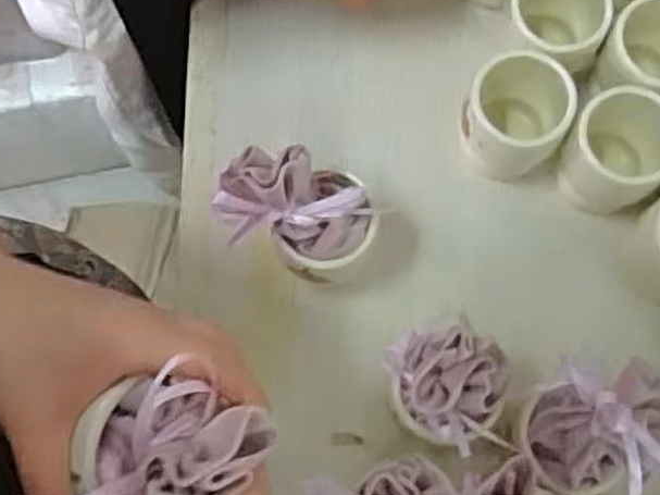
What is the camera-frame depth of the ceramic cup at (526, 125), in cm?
61.4
